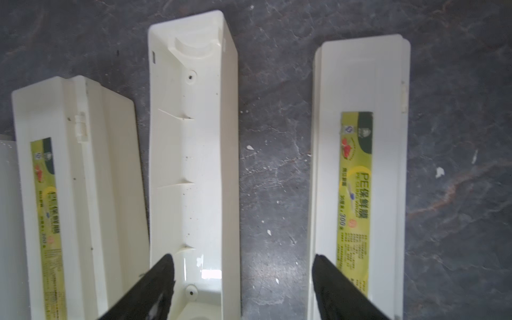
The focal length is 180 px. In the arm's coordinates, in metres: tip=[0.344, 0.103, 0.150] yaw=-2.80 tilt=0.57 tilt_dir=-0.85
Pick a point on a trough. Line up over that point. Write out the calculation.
Trough: at (194, 139)
Going straight down, the gripper lands at: (274, 209)
Offset right in the picture ≈ -0.114 m
Offset up in the picture ≈ 0.088 m
Picture right, in the arm's axes = (cos(yaw), sin(yaw)) = (cos(-2.80), sin(-2.80)) = (-0.942, -0.335)
Picture up, in the arm's axes = (-sin(yaw), cos(yaw)) = (0.335, -0.942)
Move = offset right · picture right + offset up · picture up = -0.114 · (-0.942, -0.335) + 0.088 · (0.335, -0.942) = (0.137, -0.045) m
New position = tip + move = (0.344, 0.103) + (0.137, -0.045) = (0.481, 0.058) m
Length of the move = √(0.137² + (-0.045)²) = 0.144 m
Lined up already (within 0.02 m)? 0.144 ≥ 0.02, so no
